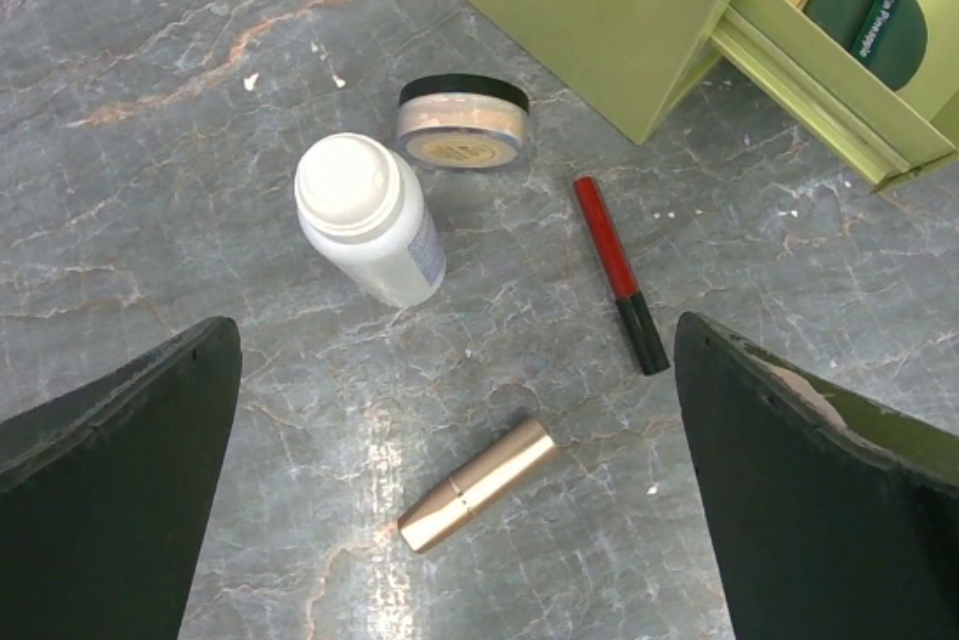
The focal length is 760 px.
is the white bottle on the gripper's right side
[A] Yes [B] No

[B] No

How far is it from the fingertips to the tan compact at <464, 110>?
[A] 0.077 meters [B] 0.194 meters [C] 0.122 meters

[B] 0.194 meters

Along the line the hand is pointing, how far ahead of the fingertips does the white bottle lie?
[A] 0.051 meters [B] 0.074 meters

[B] 0.074 meters

